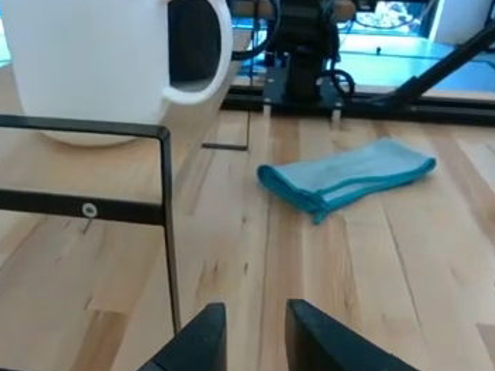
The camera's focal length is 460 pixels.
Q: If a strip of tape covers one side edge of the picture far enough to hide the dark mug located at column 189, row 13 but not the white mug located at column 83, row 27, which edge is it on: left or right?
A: Right.
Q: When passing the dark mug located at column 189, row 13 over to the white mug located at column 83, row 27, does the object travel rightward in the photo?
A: No.
